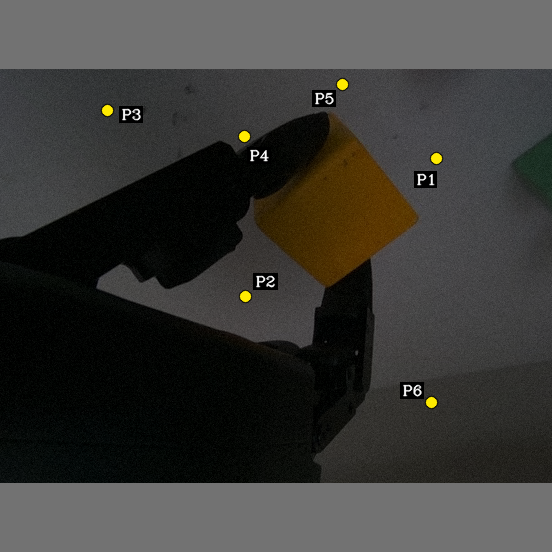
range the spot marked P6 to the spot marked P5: 0.80 metres
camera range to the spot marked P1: 0.28 metres
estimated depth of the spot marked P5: 0.22 metres
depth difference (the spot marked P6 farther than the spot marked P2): 0.45 metres
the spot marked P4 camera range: 0.24 metres
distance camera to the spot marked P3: 0.21 metres
